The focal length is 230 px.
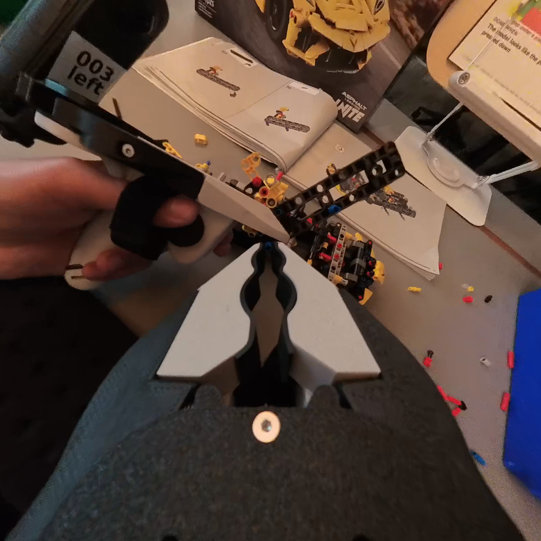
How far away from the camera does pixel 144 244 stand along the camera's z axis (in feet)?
0.43

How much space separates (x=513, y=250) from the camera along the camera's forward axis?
422 millimetres

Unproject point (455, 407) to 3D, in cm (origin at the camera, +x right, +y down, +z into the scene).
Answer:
(20.7, 15.3, 25.4)

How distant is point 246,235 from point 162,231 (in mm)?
104

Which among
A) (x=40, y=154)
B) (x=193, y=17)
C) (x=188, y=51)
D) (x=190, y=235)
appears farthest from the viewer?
(x=193, y=17)

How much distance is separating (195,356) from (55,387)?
0.15 m

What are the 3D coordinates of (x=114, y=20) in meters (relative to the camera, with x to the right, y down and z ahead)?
(-0.088, -0.140, 0.127)

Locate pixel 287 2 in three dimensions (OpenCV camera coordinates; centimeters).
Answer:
(2.7, -41.2, 34.9)

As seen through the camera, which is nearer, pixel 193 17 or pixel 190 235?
pixel 190 235

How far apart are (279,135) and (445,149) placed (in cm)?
40.5

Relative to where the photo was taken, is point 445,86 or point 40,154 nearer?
point 40,154

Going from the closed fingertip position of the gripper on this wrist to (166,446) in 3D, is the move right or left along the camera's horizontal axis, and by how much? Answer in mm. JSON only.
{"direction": "left", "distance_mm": 21}

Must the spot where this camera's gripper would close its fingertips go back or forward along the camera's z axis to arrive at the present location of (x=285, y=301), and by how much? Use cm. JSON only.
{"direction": "back", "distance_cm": 4.6}

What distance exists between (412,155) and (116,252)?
528 mm

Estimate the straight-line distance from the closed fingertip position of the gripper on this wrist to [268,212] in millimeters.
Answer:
23

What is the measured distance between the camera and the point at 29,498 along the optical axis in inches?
5.06

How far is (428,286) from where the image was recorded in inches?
12.55

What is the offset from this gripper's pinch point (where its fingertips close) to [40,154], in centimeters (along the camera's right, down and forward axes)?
(-23.4, -10.3, 7.9)

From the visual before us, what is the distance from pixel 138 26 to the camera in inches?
5.41

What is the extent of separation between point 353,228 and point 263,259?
23.7 centimetres

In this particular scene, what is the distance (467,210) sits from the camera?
1.398 feet

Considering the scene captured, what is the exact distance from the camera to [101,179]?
4.76 inches

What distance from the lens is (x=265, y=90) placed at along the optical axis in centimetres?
37.9

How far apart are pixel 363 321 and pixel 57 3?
0.21 meters

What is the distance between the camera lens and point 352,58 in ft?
1.16

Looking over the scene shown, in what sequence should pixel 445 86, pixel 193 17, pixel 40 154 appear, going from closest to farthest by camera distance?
1. pixel 40 154
2. pixel 445 86
3. pixel 193 17
